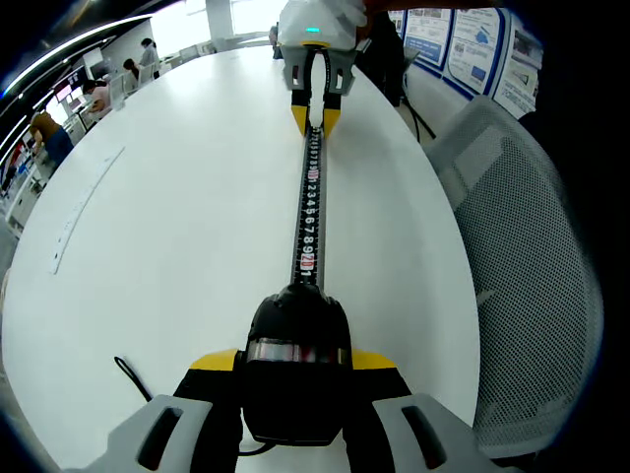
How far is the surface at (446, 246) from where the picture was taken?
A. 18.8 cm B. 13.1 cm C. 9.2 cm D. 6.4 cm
A.

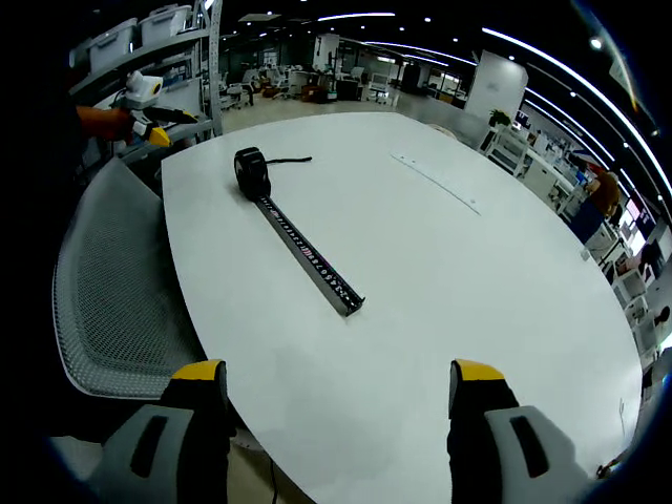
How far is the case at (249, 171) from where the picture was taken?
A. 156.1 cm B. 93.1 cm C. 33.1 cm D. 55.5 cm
C.

